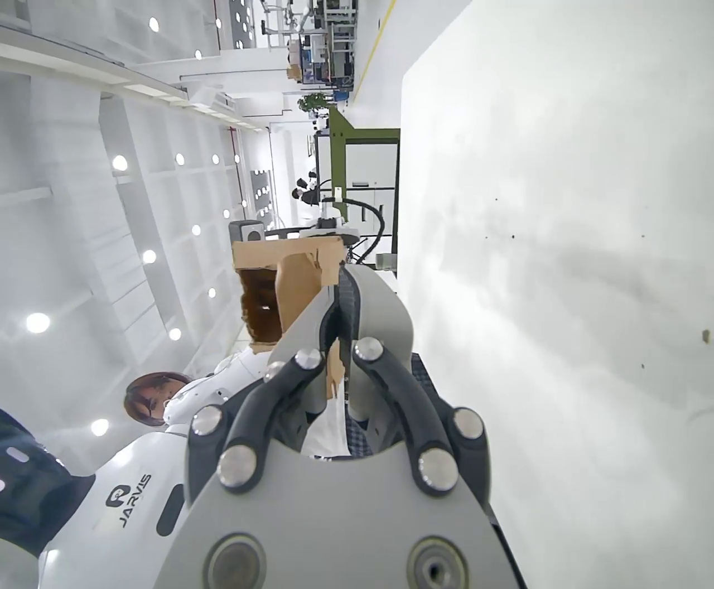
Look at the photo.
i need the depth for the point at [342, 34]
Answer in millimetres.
Approximately 3211 mm.
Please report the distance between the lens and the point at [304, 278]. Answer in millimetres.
186 mm from the camera.
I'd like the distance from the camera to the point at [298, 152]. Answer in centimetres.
Its depth is about 589.6 cm.
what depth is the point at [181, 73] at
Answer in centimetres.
The depth is 372.1 cm.
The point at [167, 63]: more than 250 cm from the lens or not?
yes
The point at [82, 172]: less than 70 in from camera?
no
